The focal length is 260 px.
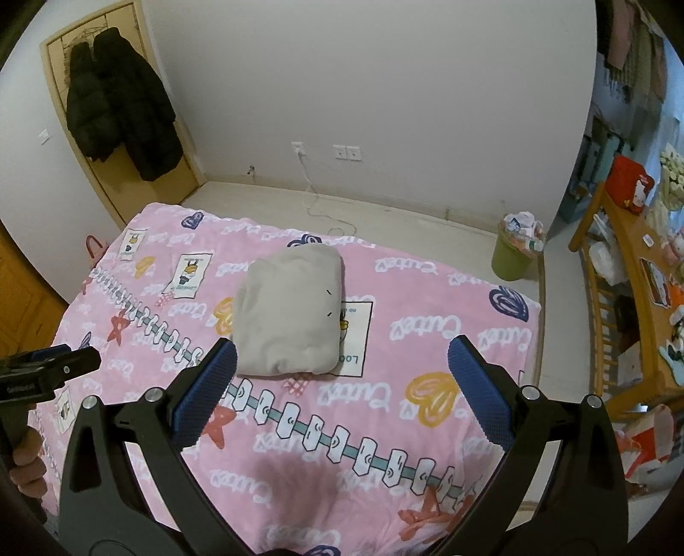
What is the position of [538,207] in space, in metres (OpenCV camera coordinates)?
(0.962, -0.308, 1.009)

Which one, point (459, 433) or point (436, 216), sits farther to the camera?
point (436, 216)

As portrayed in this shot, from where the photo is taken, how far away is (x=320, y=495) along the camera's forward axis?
345 millimetres

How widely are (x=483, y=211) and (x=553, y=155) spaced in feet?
1.65

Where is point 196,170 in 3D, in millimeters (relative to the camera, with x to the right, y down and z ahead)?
(-1332, -910, 2033)

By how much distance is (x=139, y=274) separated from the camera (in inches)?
30.57

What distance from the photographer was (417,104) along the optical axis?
0.98 m

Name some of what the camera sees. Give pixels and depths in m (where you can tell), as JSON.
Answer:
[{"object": "cluttered wooden table", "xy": [632, 273]}, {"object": "green bin", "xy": [513, 252], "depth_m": 0.893}]

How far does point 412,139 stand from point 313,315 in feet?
3.29

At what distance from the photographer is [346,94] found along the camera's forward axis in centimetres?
109.3

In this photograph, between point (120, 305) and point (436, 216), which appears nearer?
point (120, 305)

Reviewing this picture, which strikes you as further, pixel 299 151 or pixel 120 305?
pixel 299 151

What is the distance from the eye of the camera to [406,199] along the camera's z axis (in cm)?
143.1

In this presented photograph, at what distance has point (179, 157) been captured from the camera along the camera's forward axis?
1715 millimetres

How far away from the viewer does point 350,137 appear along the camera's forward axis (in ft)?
4.23

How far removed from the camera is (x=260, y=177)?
6.071 ft

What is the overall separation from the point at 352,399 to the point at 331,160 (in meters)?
1.34

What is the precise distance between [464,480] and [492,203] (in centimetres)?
122.4
